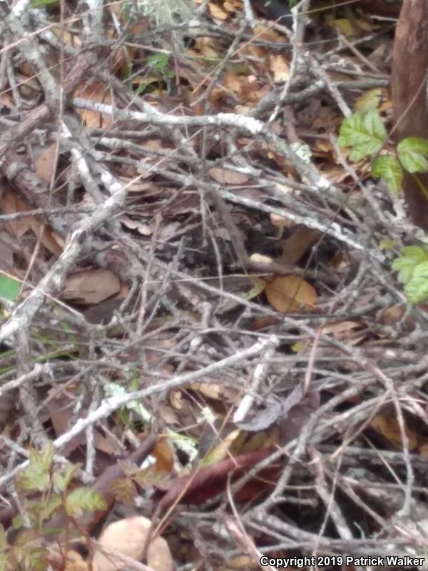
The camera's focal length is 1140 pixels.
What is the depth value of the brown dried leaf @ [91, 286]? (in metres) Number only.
0.821
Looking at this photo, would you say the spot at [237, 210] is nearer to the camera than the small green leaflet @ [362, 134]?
no
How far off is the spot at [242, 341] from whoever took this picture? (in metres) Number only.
0.775
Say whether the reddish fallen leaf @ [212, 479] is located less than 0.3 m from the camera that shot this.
no
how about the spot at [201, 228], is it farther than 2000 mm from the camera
no
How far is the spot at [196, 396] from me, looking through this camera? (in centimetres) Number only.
76.1
